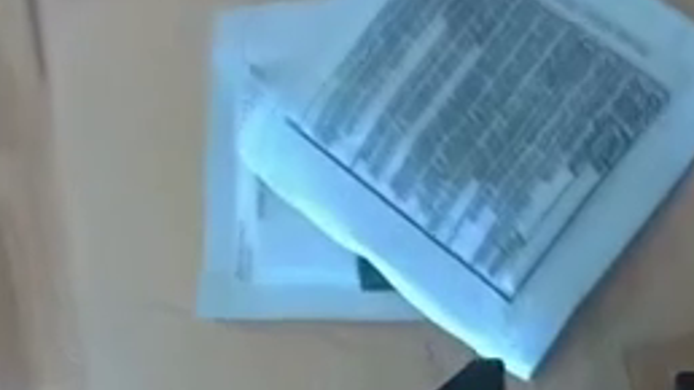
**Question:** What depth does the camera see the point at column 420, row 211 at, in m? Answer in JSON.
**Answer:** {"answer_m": 0.12}

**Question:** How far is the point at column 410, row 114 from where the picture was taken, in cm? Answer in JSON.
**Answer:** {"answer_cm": 12}

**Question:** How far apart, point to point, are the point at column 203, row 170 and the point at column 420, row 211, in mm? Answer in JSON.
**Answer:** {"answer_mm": 41}

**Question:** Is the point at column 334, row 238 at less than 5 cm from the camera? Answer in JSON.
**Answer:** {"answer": false}

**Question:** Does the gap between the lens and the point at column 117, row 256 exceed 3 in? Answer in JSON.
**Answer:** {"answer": true}

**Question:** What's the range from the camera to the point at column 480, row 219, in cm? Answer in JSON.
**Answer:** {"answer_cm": 12}

